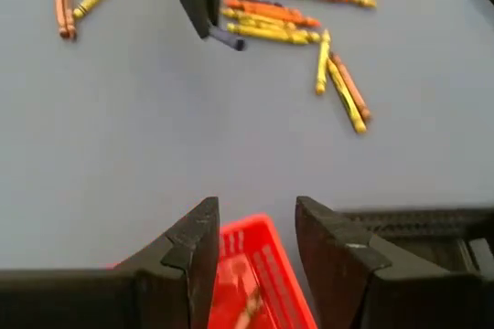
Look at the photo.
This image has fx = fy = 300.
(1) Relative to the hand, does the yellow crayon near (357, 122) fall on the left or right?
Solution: right
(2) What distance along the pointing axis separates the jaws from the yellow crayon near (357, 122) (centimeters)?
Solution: 19.3
